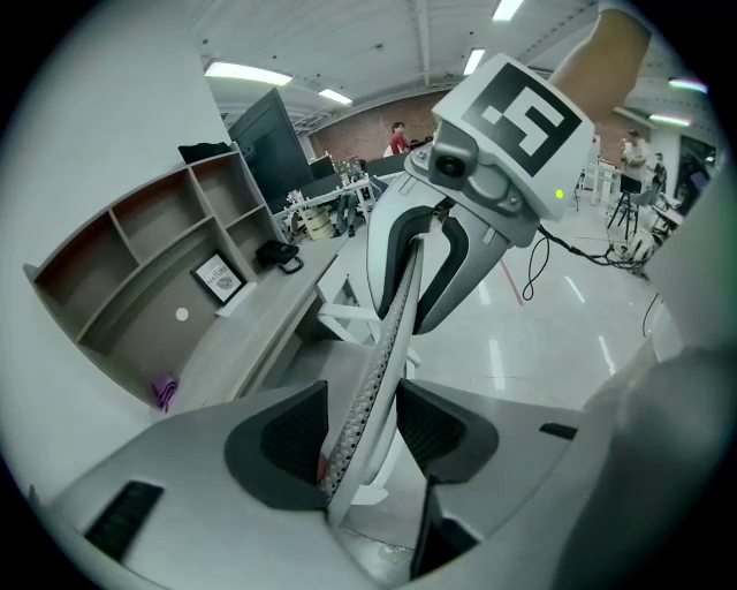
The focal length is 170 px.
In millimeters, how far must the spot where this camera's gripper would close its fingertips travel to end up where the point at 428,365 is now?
958

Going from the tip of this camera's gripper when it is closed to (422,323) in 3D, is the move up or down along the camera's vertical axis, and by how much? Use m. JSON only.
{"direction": "up", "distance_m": 0.032}

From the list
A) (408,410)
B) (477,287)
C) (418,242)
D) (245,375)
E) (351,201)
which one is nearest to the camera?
(408,410)

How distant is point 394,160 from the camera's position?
1.939 meters

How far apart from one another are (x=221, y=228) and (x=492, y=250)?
0.802 meters

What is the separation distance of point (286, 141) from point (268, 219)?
0.609 m

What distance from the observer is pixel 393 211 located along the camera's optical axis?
0.374 ft

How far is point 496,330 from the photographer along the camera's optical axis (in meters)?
0.931

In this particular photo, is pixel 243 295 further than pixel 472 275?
Yes

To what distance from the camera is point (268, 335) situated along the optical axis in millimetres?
422

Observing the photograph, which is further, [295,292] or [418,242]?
[295,292]

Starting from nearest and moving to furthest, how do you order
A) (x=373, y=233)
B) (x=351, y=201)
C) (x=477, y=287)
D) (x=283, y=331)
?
(x=373, y=233)
(x=283, y=331)
(x=477, y=287)
(x=351, y=201)

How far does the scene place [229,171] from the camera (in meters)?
0.593

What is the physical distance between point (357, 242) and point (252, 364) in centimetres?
242.0

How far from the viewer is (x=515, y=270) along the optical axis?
123.6 centimetres

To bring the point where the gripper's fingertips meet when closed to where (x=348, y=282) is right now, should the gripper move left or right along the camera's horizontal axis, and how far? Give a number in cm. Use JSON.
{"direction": "left", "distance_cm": 9.8}

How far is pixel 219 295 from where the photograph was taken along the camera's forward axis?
1.994 feet

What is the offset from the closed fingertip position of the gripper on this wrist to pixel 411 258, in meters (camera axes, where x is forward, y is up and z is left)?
(0.025, 0.082, -0.028)

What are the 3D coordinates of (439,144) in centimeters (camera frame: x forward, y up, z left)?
(7.3, 8.2, -4.0)

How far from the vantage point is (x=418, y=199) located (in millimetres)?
108

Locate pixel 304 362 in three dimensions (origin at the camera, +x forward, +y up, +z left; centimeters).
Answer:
(83.9, -35.1, 31.7)

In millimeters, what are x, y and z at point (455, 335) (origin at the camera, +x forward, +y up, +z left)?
(1008, -260, -561)

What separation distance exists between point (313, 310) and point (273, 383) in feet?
1.489

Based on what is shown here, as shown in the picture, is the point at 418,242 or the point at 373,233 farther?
the point at 418,242

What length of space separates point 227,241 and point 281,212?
3100 mm

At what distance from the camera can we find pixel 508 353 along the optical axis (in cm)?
80.4

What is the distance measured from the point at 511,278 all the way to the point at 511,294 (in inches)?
7.97
